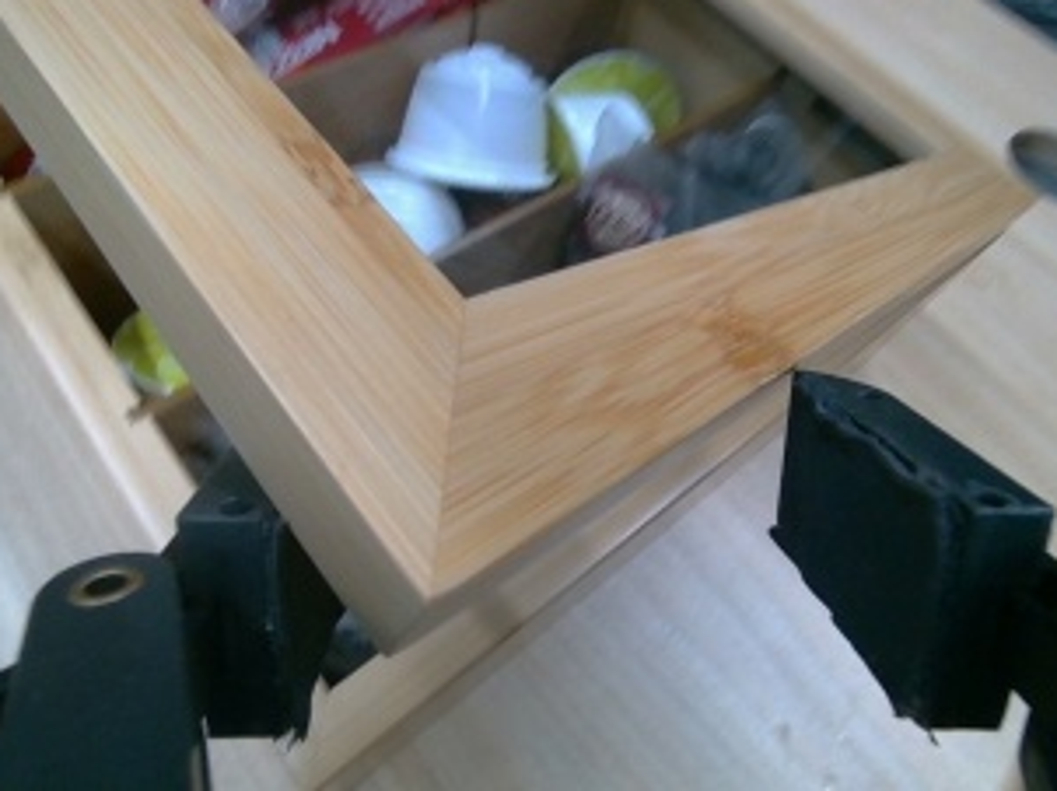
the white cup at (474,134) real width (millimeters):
40
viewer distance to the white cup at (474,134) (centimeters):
21.5
